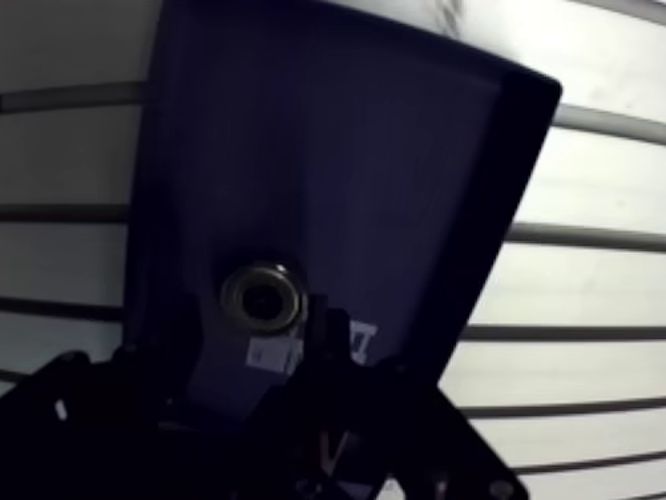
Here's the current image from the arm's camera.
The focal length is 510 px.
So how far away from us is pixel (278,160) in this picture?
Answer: 7 inches
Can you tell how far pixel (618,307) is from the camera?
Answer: 8 inches
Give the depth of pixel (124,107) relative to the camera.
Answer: 7 inches
